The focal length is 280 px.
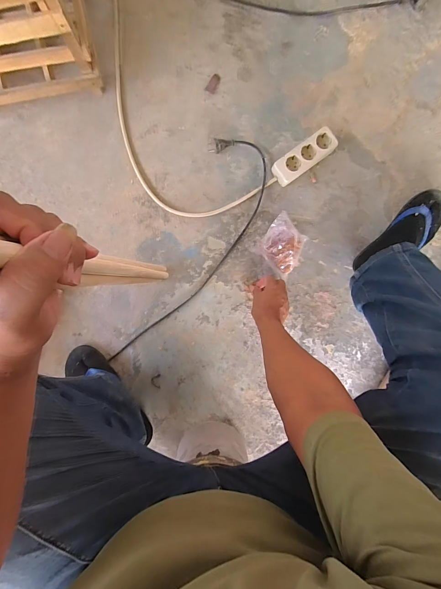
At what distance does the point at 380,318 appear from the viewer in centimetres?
51.1

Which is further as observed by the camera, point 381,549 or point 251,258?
point 251,258

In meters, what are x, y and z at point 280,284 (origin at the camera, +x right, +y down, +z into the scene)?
(0.142, -0.023, 0.662)

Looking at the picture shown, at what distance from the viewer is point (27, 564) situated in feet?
0.951

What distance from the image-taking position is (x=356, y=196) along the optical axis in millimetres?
721

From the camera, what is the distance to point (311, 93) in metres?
0.699

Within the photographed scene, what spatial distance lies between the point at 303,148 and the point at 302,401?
1.922 ft

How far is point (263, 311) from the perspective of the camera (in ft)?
1.980

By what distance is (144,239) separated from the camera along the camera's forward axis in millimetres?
701

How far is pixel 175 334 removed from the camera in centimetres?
71.3

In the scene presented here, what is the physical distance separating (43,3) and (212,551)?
777 mm

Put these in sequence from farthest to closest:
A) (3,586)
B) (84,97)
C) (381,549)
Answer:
(84,97)
(3,586)
(381,549)

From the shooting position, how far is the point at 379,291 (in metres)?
0.543

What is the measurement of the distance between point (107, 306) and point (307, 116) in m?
0.693

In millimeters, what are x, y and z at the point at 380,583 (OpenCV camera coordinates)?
(101, 183, 177)

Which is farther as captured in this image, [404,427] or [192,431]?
[192,431]

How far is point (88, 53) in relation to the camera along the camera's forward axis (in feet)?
1.833

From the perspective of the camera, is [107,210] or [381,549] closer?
[381,549]

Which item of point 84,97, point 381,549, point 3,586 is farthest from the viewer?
point 84,97

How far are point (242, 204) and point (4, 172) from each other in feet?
1.905

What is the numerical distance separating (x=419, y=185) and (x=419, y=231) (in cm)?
15.7

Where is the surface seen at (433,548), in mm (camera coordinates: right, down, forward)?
(141, 167, 184)

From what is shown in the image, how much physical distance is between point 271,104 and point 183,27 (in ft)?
0.915
